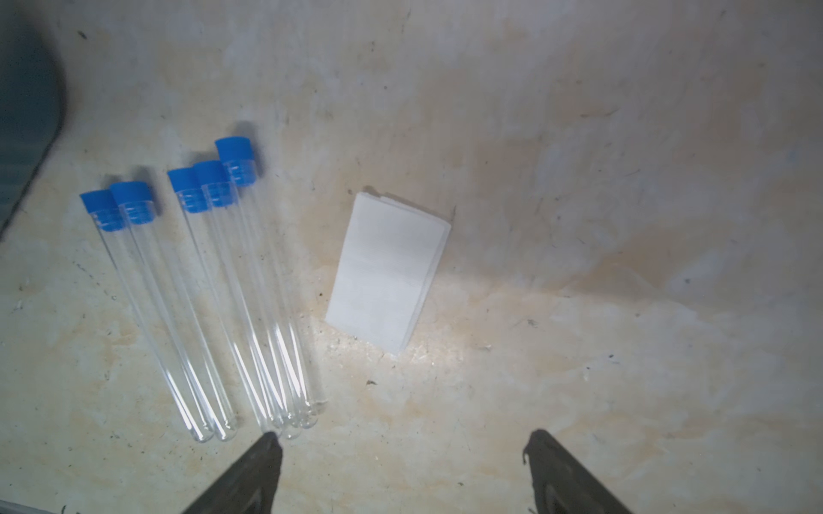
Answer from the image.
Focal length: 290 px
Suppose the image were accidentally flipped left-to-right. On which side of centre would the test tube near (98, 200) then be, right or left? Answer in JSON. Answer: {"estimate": "right"}
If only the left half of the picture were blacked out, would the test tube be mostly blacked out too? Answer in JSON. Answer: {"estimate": "yes"}
